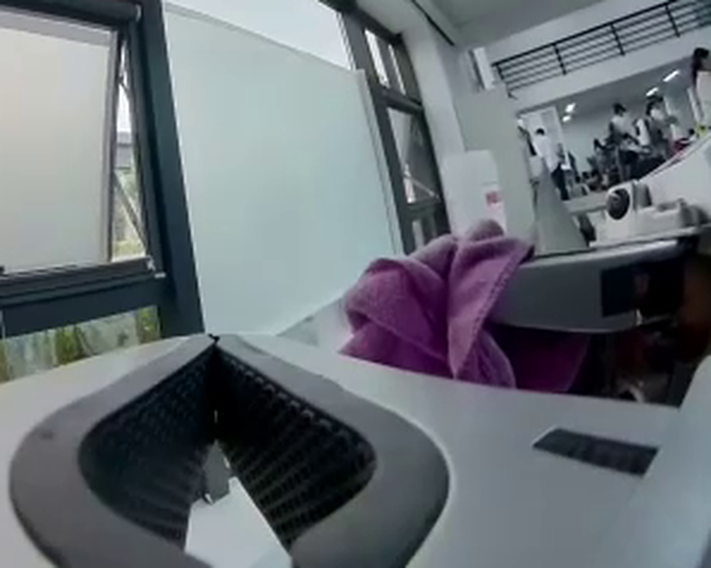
Prompt: Depth of pixel (428, 313) from the viewer? Answer in m. Answer in JSON.
Response: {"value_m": 0.17}

Prompt: which of pixel (380, 120) and pixel (452, 91) does the camera see from farther away
Answer in JSON.
Response: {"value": "pixel (452, 91)"}

Prompt: Camera-to-pixel (507, 139) range? Answer in m. Answer in JSON.
Response: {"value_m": 2.79}

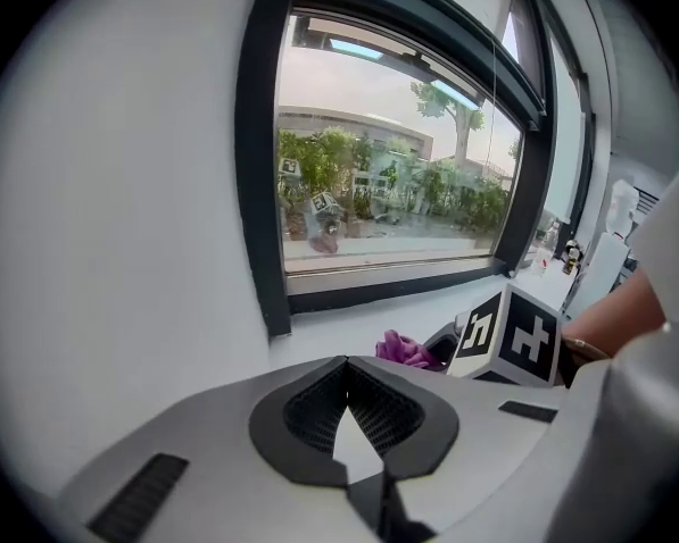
Prompt: Depth of pixel (452, 289) from the viewer? Answer in m. Answer in JSON.
Response: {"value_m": 0.48}

Prompt: which of pixel (361, 247) and pixel (312, 352) does the camera see from farther away
Answer in JSON.
Response: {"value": "pixel (361, 247)"}

Prompt: Camera-to-pixel (481, 365) range? Answer in m. Answer in JSON.
Response: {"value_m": 0.08}

